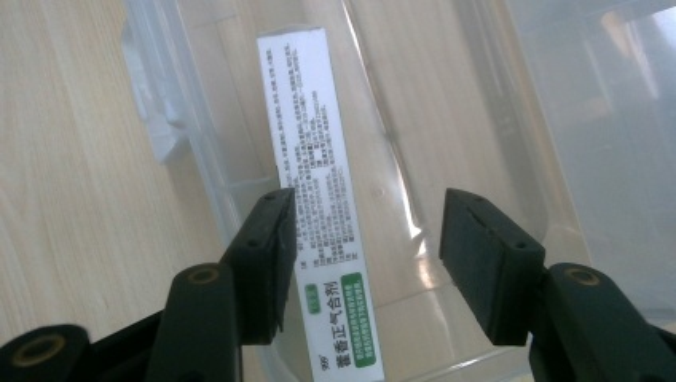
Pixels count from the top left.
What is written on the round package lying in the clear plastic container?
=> The package isn't round; it is a long, narrow rectangular box with Chinese text printed on it.
Of the point at (x=498, y=237) and the white-and-green box @ (x=319, y=198), which is a longer way from the camera?
=> white-and-green box @ (x=319, y=198)
depth from camera for the point at (x=279, y=105)
In m, please.
=> 0.13
depth of the point at (x=34, y=155)
In m, please.
=> 0.22
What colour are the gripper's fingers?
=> Black
Camera distance of the point at (x=424, y=123), in m?
=> 0.23
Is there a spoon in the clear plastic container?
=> No, there is no spoon in view in the container.
